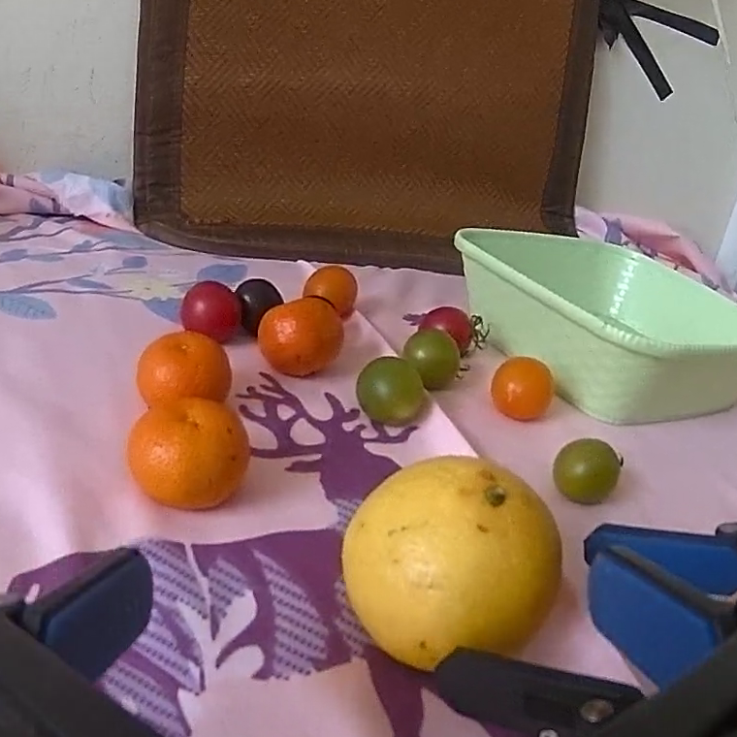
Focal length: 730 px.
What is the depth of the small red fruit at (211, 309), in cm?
35.9
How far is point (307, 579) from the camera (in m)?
0.22
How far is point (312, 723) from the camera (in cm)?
17.5
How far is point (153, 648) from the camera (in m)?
0.18
